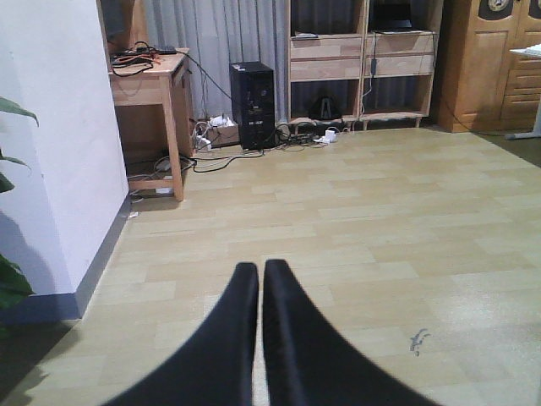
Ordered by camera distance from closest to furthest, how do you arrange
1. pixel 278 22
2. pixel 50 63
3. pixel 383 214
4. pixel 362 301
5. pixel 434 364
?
pixel 434 364 → pixel 50 63 → pixel 362 301 → pixel 383 214 → pixel 278 22

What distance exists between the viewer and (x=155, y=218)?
2177 millimetres

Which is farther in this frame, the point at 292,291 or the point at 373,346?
the point at 373,346

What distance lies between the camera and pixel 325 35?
3179 mm

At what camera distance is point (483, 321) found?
140.1 cm

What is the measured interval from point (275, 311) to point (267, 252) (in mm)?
1769

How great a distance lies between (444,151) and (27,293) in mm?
2743

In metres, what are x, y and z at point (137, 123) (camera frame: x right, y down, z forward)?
(-0.864, -0.446, 2.949)

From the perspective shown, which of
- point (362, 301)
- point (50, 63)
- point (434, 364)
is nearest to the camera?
point (434, 364)

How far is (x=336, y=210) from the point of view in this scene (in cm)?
219.0

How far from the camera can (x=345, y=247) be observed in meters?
1.85

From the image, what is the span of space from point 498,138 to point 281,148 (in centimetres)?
165.8

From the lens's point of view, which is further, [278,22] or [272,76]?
[278,22]

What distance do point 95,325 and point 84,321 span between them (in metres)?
0.05

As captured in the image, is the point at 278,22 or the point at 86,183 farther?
the point at 278,22

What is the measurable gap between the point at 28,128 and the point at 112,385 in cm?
77.5

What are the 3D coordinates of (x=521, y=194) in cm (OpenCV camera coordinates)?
(142.3, 4.1, 229.9)

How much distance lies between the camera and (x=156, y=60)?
8.030ft

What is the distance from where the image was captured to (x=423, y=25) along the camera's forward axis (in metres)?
3.44

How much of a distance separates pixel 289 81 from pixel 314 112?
0.36 meters

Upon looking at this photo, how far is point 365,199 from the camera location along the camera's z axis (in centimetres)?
231.2

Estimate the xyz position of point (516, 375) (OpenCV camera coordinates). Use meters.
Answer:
(0.726, 0.535, 1.193)

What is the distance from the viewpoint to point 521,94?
3.32m
